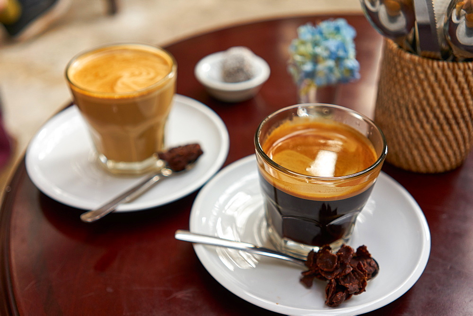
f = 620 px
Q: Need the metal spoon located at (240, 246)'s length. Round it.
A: 0.13 m.
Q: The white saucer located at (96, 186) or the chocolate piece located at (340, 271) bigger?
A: The white saucer.
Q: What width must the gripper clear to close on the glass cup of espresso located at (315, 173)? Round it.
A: 0.07 m.
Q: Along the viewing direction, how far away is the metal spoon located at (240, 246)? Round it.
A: 0.39 m.
